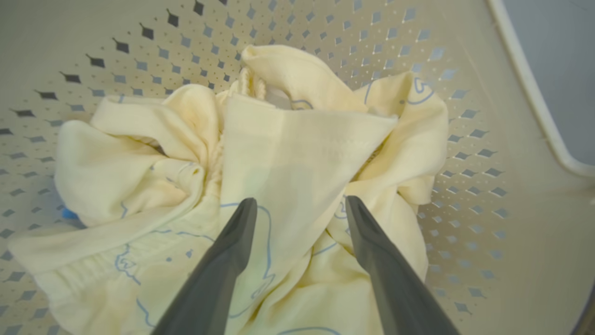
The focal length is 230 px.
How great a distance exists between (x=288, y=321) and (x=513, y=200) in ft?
0.436

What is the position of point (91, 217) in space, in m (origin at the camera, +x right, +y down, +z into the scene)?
(-0.105, 0.028, 0.112)

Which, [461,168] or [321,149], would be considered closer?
[321,149]

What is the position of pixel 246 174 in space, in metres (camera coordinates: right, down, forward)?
(-0.025, 0.006, 0.110)

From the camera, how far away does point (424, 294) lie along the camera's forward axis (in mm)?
59

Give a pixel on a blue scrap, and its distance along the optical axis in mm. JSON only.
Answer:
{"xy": [70, 214], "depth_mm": 118}

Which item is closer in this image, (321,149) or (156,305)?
(321,149)

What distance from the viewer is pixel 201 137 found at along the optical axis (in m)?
0.123

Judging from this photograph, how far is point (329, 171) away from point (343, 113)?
25 millimetres

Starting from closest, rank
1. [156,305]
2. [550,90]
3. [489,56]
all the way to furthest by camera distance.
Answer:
[489,56] < [156,305] < [550,90]

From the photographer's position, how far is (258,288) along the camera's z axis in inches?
4.08

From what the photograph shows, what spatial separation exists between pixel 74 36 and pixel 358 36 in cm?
12.7

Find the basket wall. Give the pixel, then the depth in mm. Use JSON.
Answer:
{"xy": [465, 117], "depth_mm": 121}

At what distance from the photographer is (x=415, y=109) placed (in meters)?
0.128

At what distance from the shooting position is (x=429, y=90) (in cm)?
12.7

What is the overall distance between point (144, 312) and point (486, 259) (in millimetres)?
197

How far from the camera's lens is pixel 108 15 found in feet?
0.243

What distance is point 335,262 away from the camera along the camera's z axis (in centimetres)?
12.4

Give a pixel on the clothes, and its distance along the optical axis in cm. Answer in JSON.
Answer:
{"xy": [279, 153], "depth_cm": 10.6}

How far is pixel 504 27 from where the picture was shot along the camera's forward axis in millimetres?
87
